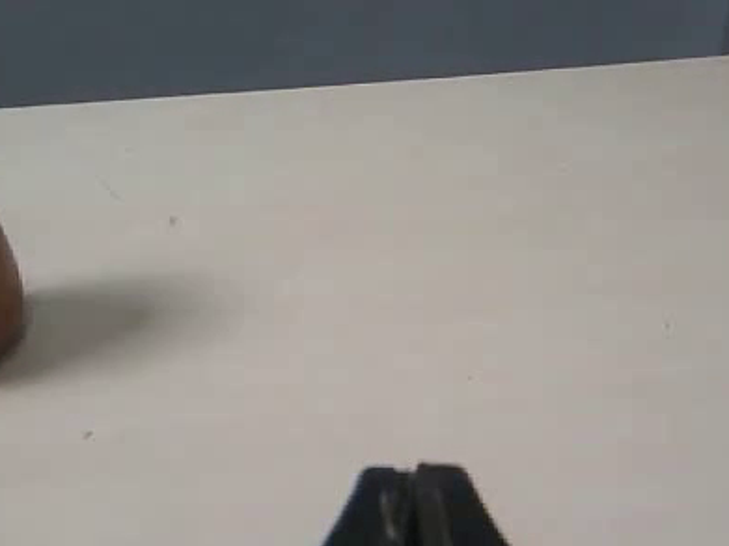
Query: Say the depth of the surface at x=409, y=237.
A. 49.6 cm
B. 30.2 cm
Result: A.
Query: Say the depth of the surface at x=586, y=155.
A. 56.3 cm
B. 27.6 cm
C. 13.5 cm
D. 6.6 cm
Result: A.
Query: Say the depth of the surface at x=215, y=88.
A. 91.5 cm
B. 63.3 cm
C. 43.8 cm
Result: A.
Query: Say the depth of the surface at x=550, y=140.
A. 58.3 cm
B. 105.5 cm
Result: A.
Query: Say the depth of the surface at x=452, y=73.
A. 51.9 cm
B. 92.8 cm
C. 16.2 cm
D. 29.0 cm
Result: B.
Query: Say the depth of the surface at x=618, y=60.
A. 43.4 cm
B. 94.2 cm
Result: B.
